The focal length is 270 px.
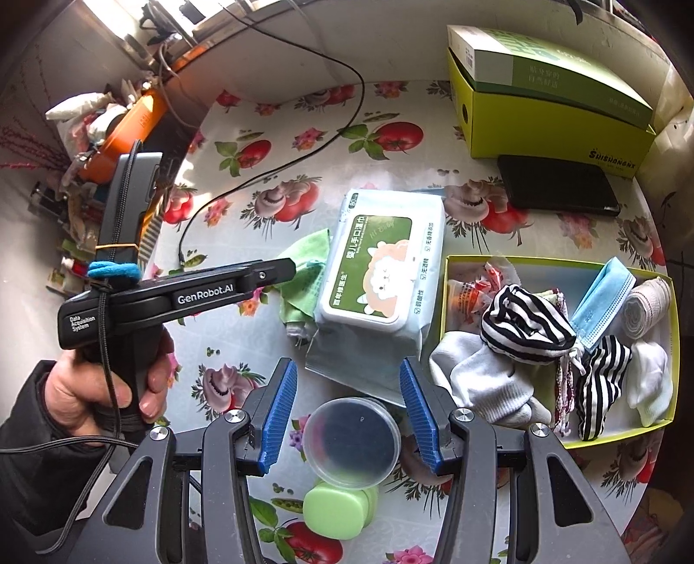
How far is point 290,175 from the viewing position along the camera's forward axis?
13.54 inches

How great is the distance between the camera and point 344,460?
0.164m

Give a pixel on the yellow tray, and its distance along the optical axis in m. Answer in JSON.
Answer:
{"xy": [452, 278], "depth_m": 0.208}

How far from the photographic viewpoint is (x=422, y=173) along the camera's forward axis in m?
0.279

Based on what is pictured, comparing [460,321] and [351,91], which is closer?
[460,321]

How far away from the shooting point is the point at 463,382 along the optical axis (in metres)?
0.155

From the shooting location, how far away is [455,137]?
0.282m

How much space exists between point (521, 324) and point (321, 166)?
1.000 feet

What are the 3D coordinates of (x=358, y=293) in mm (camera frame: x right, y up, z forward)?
(9, 1, 186)

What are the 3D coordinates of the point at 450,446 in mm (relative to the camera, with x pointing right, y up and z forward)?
(32, -47, 69)

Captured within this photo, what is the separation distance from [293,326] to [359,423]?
4.39 inches

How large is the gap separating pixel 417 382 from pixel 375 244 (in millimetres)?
119

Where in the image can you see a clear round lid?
(352, 442)

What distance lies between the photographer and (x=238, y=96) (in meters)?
0.397

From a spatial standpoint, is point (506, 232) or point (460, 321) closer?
point (460, 321)

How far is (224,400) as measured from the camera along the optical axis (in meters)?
0.273

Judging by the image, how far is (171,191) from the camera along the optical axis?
1.216ft

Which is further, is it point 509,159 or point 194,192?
point 194,192

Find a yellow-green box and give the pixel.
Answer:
(556,116)

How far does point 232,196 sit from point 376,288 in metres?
0.315
